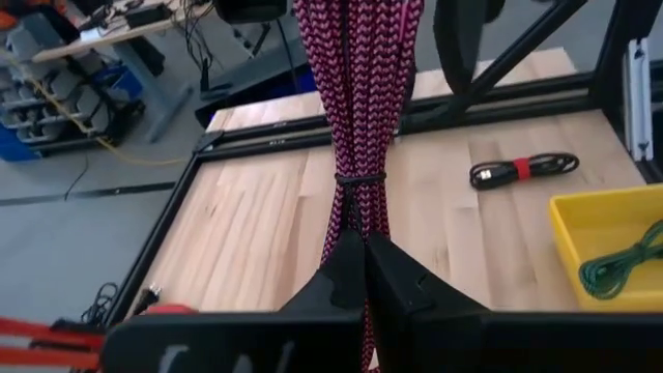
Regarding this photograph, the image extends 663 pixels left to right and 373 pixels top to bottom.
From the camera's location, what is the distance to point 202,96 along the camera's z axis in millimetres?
1296

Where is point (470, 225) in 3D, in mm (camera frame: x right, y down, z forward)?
(183, 48, 449)

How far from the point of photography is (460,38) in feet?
0.36

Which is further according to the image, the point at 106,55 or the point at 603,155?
the point at 106,55

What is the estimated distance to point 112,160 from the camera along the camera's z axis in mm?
2634

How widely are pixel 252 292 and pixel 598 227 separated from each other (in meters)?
0.44

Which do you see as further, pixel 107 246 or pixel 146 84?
pixel 146 84

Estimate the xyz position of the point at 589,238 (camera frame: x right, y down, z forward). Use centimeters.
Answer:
(29.2, 5.6, 37.9)

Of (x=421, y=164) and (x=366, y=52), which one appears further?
(x=421, y=164)

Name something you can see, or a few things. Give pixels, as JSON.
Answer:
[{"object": "black tie", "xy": [356, 178]}]

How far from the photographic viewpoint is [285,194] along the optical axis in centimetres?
58.9

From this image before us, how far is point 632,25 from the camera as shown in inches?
16.62

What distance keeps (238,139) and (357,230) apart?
659mm

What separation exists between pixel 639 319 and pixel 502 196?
47.3cm

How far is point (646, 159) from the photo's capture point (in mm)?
437

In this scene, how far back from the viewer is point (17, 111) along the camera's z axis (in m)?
2.63

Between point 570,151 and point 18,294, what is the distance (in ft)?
8.81

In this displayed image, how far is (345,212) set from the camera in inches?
4.30
